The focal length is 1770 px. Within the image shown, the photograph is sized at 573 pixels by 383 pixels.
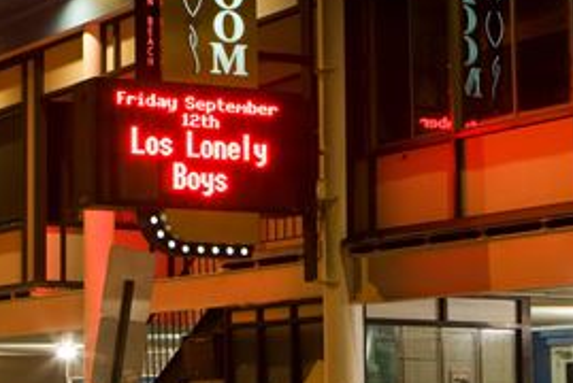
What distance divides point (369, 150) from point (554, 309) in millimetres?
3927

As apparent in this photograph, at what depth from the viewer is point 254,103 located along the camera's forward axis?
1789cm

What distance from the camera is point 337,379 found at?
18305 millimetres

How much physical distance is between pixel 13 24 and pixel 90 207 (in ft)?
28.5

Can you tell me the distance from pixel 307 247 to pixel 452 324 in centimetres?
190

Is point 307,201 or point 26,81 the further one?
point 26,81

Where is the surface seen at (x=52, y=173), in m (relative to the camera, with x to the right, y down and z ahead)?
(-3.30, -0.25, 24.84)

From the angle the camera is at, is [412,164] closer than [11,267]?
Yes

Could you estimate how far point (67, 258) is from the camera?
25.2 m

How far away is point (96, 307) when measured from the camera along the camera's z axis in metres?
23.0

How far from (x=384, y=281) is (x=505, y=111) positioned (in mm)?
2332

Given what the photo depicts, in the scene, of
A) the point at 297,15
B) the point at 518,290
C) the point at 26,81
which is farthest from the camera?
the point at 26,81

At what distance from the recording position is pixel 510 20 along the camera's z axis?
16999mm

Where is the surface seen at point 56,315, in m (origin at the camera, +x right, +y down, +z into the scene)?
(-3.23, 1.75, 24.89)

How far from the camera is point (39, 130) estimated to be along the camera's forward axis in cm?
2510

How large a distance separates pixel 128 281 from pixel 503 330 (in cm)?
792

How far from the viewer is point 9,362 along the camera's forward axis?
36.0 meters

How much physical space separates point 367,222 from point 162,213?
220cm

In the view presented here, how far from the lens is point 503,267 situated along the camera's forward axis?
16932mm

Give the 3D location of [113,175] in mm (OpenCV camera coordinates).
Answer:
(-1673, -154, 17153)

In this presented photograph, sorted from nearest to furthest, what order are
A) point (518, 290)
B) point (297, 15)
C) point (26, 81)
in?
point (518, 290), point (297, 15), point (26, 81)

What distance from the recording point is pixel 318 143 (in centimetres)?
1858
